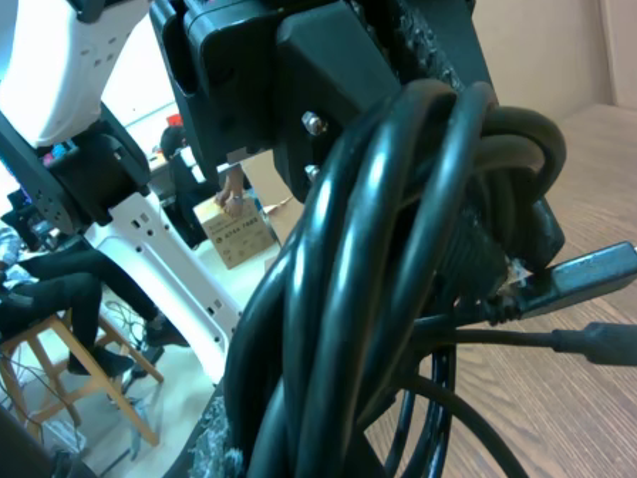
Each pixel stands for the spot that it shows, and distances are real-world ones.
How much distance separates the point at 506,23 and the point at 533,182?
99.1 centimetres

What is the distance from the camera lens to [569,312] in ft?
1.858

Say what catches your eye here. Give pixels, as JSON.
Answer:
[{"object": "small plug", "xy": [622, 349]}, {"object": "USB plug", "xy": [626, 262]}]

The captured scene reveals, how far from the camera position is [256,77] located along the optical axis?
0.126 metres

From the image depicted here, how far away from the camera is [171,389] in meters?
1.973

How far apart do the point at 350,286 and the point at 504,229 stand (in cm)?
5.9

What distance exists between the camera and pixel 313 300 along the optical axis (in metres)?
0.064

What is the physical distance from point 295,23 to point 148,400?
2130 millimetres

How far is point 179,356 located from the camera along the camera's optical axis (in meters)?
2.162

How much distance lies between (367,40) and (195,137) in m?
0.059

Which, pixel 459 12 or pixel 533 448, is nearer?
pixel 459 12

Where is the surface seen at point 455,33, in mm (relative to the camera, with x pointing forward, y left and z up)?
(116, -34, 52)

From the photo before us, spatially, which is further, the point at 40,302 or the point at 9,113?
the point at 40,302

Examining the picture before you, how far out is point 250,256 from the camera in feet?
9.182

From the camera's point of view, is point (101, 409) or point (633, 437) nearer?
point (633, 437)

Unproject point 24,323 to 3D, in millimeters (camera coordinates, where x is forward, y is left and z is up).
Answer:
(1569, 1032, -298)

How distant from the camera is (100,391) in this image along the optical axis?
2.140 meters

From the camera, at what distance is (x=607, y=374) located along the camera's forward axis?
0.479 meters
